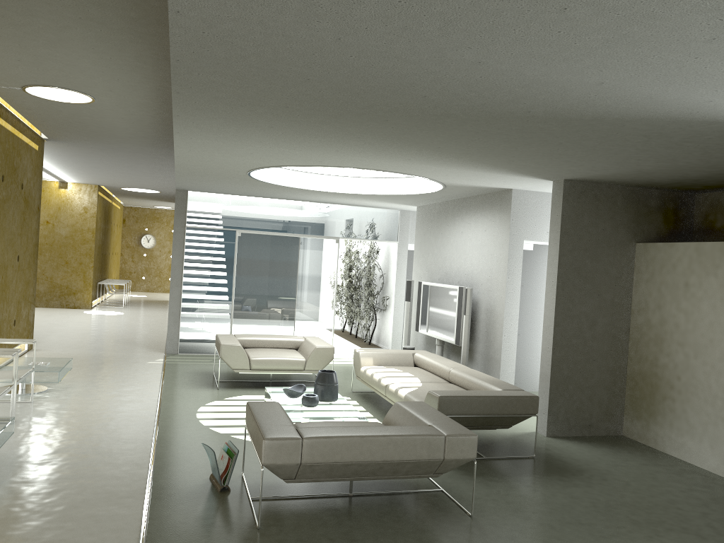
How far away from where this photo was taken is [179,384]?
7.96 meters

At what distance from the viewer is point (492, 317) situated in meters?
7.83

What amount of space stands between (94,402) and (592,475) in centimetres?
508

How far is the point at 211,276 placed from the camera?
10.5 m

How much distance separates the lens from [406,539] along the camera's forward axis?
3.90m

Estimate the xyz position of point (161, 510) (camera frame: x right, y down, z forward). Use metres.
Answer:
(-1.31, 1.56, 4.09)

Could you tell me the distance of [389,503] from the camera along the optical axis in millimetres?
4471

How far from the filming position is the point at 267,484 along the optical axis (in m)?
4.68

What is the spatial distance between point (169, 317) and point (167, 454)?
5.34 m

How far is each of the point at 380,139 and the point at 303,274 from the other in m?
6.00

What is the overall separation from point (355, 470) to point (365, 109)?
2.38 m

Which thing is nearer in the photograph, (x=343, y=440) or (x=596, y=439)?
(x=343, y=440)

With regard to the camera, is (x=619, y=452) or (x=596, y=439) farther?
(x=596, y=439)

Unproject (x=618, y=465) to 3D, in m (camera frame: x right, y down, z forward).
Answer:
(2.34, 1.77, 5.72)

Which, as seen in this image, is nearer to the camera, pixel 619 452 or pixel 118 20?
pixel 118 20

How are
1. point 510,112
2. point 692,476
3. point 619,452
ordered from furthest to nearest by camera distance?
point 619,452
point 692,476
point 510,112

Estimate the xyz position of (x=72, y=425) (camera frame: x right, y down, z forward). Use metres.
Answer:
(-2.71, 1.45, 5.87)

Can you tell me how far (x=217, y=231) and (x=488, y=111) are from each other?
286 inches

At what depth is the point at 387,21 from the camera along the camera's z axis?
2.59 m

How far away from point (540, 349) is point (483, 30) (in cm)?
590

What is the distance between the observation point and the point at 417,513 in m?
4.31

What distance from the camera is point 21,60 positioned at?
5580 millimetres

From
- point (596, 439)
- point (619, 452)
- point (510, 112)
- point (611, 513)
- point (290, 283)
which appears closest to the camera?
point (510, 112)
